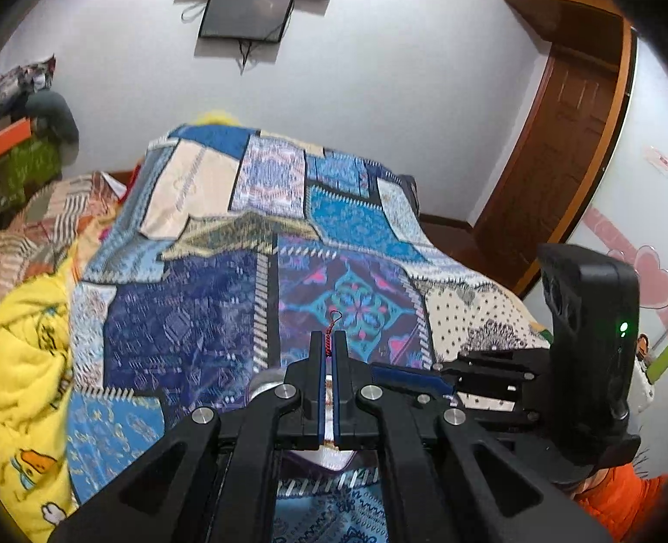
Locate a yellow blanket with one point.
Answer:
[21,357]

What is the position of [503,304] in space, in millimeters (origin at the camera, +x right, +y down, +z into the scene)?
(288, 56, 385)

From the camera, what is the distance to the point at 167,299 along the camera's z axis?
9.63 inches

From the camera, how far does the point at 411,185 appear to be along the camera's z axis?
158.2 cm

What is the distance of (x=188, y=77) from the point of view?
0.887 metres

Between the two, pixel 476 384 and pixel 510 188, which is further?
pixel 510 188

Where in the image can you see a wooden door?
(553, 166)

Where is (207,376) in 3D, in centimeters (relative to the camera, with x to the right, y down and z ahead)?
(-10.9, 9.1, 19.9)

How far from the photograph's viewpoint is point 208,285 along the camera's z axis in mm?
260

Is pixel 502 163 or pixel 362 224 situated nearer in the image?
pixel 362 224

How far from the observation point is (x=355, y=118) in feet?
4.336

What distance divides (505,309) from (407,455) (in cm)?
42.1

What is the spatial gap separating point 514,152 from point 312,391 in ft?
7.750

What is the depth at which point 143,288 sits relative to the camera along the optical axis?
26.0 cm

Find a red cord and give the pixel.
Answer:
(329,335)

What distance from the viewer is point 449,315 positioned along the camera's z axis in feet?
1.184

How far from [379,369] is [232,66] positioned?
4.607 ft

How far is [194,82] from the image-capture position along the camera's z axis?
0.918 metres

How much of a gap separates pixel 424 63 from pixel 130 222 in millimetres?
1637

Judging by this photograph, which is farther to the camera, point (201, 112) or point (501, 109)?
point (501, 109)
